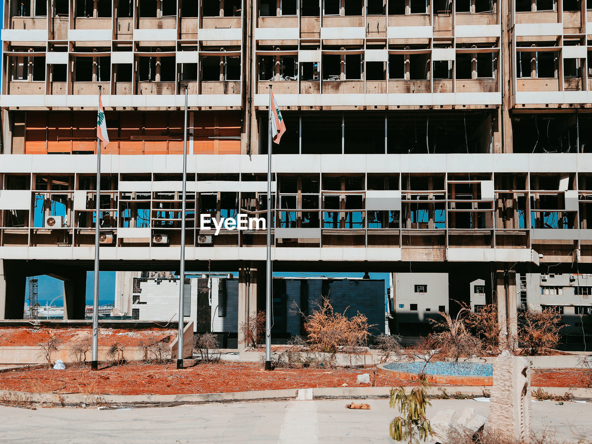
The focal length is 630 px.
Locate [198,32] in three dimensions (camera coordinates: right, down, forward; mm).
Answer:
(-6825, -13211, 43912)

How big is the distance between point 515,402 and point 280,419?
6589 millimetres

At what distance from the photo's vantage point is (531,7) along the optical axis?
43.4 metres

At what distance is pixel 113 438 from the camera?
50.0ft

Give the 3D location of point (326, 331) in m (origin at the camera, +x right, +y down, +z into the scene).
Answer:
(1.58, 5.71, 33.04)

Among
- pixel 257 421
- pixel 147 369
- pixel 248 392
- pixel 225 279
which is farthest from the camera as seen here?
pixel 225 279

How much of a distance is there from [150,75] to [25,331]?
62.4 feet

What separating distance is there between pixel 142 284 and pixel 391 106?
43.5m

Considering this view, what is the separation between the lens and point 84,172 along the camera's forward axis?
42802 millimetres

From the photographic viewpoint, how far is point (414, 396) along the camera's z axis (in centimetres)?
1262

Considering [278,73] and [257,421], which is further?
[278,73]

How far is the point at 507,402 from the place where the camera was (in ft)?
44.7

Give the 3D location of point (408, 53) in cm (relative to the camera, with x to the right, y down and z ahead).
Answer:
(766, -1141, 4299)

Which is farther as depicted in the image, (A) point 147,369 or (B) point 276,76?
(B) point 276,76

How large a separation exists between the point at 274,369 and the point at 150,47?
1026 inches

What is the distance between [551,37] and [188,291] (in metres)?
46.5

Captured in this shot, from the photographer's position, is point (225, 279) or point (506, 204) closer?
point (506, 204)

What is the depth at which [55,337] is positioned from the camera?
123ft

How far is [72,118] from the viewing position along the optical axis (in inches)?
1750

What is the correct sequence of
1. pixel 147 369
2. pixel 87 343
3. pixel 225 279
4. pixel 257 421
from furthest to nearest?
pixel 225 279, pixel 87 343, pixel 147 369, pixel 257 421

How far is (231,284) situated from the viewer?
7100 cm

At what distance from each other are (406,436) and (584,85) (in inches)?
1420

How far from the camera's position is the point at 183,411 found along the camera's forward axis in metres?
19.0
